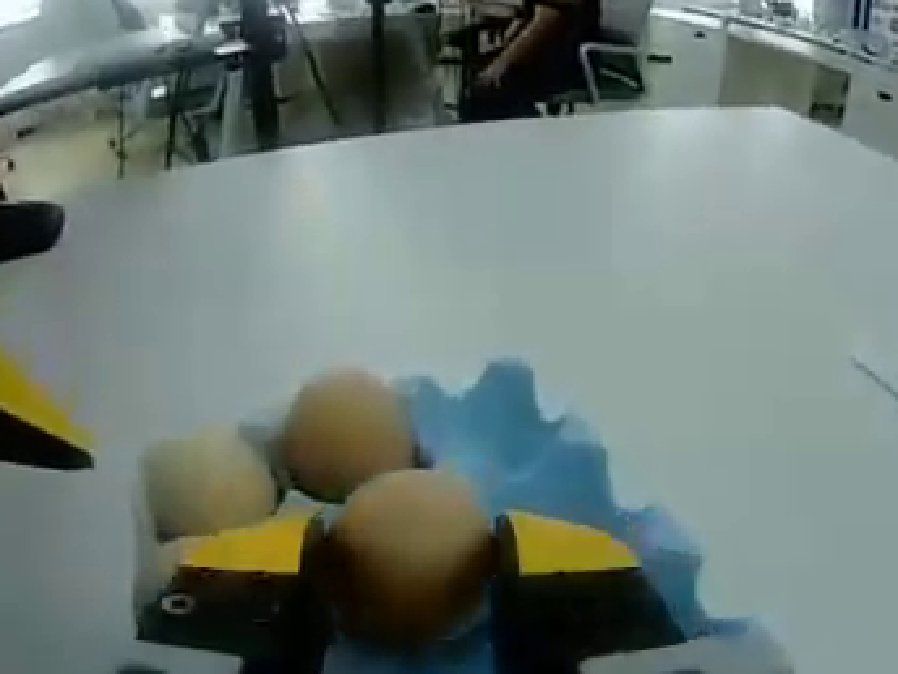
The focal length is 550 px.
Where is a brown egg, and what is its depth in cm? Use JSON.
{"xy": [345, 432], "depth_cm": 15.6}
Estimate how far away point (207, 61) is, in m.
0.532
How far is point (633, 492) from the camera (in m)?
0.187
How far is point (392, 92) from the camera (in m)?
1.925
